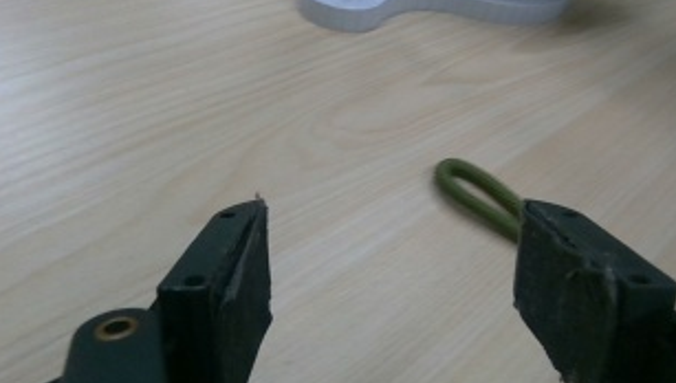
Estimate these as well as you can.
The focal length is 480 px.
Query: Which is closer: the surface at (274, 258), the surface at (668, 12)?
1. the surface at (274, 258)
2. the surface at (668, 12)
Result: 1
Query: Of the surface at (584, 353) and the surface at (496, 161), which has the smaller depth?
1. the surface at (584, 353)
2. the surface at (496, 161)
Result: 1
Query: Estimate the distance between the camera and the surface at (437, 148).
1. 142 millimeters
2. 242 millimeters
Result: 2
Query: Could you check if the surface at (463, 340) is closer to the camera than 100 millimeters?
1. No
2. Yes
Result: 1
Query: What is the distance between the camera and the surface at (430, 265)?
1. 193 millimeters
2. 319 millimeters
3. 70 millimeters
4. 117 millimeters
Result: 1
